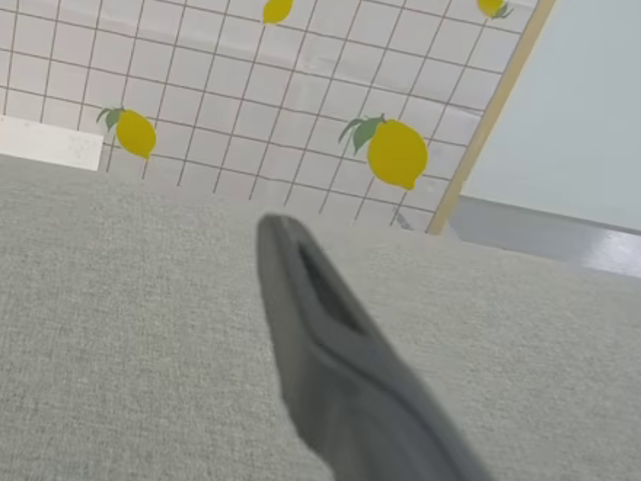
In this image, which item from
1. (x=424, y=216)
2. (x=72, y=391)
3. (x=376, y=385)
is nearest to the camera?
(x=376, y=385)

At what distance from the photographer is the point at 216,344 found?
293mm

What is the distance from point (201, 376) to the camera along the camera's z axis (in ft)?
0.91

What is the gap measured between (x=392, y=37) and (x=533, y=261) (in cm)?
47.2

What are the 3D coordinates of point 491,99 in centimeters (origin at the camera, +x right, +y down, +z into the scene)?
(19.8, -17.3, 95.6)

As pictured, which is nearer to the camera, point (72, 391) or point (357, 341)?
point (357, 341)

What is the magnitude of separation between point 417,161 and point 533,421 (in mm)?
684

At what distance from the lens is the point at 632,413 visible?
14.19 inches

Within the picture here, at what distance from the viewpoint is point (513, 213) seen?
1.28 m

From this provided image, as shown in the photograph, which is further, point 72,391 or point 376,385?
point 72,391

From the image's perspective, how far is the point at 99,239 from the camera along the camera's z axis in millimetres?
330

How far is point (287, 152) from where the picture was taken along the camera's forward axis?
37.25 inches

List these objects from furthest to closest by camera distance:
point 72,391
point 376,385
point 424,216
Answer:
point 424,216 > point 72,391 > point 376,385

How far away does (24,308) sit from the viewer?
0.27m

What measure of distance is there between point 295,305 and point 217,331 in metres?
0.21

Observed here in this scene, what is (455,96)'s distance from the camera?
0.94m

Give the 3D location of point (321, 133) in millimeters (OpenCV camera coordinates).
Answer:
(-1, -137, 940)

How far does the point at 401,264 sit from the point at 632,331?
120 millimetres

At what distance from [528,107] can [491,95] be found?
0.793 feet

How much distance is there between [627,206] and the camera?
4.306 ft

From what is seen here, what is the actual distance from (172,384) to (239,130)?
680 millimetres

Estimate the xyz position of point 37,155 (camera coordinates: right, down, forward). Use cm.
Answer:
(-32.8, -10.1, 79.4)

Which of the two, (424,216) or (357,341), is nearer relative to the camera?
(357,341)
